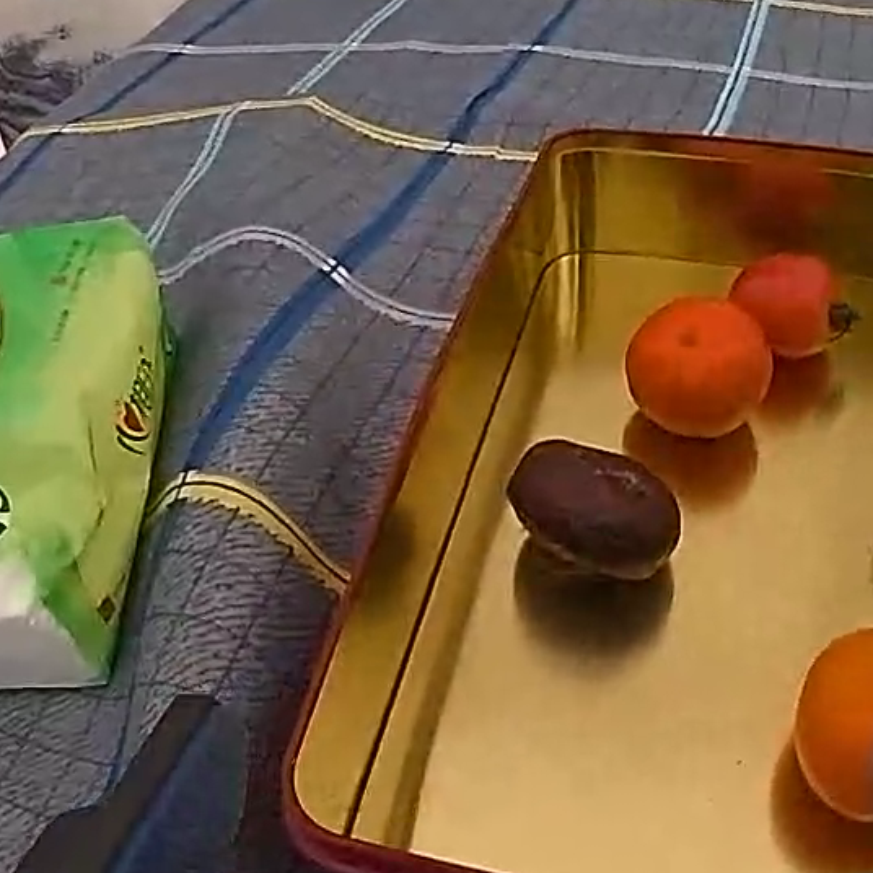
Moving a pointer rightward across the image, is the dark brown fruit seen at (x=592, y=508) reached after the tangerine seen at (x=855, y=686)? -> no
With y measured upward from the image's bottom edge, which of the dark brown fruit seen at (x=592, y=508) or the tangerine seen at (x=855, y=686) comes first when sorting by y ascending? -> the tangerine
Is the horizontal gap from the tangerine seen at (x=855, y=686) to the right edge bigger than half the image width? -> no
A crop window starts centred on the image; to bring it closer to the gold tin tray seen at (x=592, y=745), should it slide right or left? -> right
